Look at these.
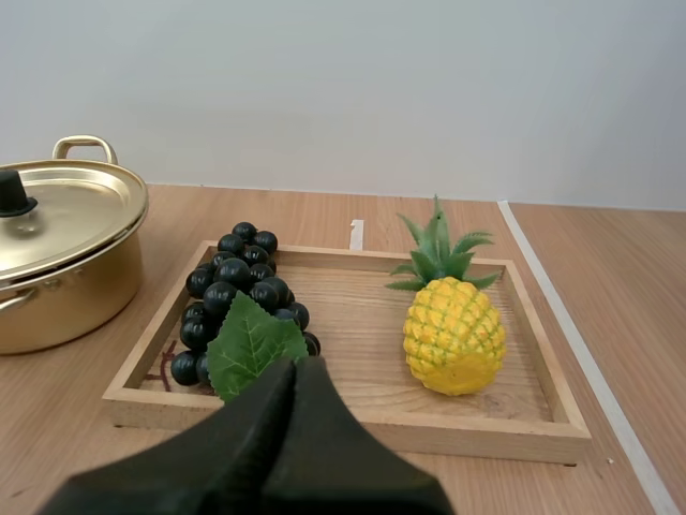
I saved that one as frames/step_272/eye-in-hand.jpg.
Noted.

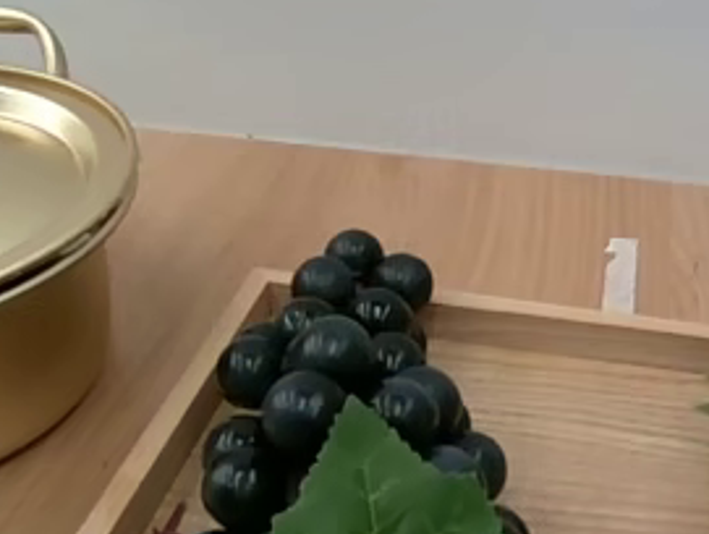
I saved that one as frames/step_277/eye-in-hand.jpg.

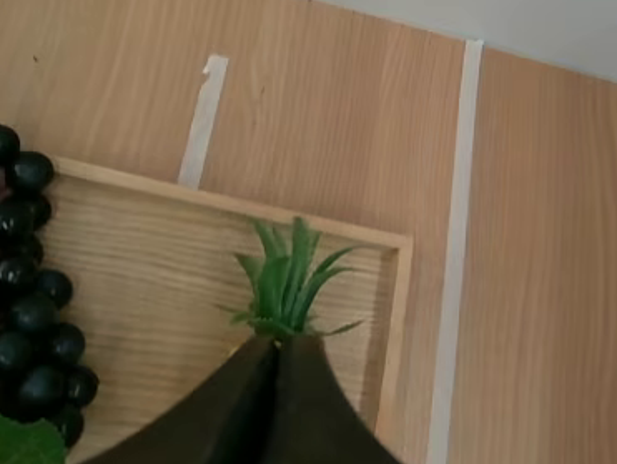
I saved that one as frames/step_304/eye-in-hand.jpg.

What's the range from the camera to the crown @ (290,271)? about 31.2 centimeters
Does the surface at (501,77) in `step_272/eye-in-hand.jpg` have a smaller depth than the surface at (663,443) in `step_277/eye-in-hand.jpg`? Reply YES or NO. NO
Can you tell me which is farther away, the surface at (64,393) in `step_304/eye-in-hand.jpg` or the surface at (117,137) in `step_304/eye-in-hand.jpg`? the surface at (117,137) in `step_304/eye-in-hand.jpg`
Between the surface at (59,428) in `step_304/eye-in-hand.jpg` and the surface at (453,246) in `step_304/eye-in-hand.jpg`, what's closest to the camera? the surface at (59,428) in `step_304/eye-in-hand.jpg`
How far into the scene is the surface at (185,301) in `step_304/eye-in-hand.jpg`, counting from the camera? about 35.2 centimeters
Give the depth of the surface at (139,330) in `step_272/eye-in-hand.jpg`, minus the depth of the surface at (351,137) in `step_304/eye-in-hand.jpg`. -9.9 centimeters
